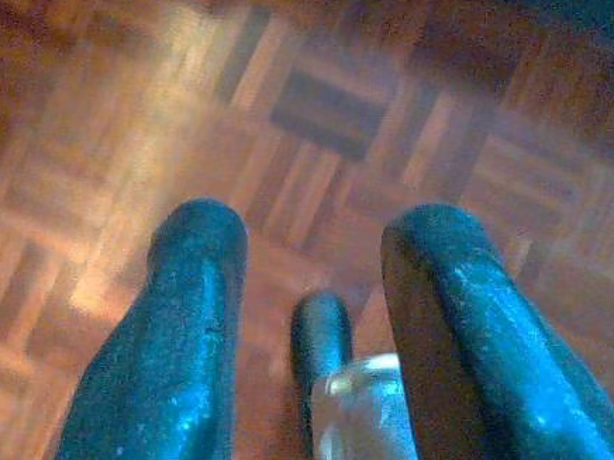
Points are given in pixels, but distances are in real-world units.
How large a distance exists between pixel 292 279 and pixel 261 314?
0.05m

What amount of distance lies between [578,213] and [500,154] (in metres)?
0.12

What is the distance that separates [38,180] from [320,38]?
37.4 centimetres

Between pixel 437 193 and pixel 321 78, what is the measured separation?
194mm

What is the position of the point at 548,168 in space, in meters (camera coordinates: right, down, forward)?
(0.290, -0.075, 0.689)

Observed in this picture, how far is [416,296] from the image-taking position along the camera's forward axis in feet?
0.28

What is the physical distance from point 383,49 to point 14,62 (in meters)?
0.44

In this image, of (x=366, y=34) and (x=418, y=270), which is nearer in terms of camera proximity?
(x=418, y=270)

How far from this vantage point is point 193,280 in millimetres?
71

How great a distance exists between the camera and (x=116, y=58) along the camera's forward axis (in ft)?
2.14

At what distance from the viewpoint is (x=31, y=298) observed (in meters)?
0.64

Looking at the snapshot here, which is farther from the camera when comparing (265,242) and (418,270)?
(265,242)

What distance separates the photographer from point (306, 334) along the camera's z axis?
2.031 feet

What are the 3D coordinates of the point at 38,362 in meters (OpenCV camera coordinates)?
(-0.306, 0.152, 0.636)

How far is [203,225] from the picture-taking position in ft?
0.28

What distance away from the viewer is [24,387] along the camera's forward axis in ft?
2.08

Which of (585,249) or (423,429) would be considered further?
(585,249)

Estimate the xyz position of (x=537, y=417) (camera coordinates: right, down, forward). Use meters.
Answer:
(0.023, 0.019, 0.058)

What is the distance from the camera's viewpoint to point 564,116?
691 mm

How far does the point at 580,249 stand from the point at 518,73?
8.79 inches

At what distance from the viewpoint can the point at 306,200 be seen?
666 mm
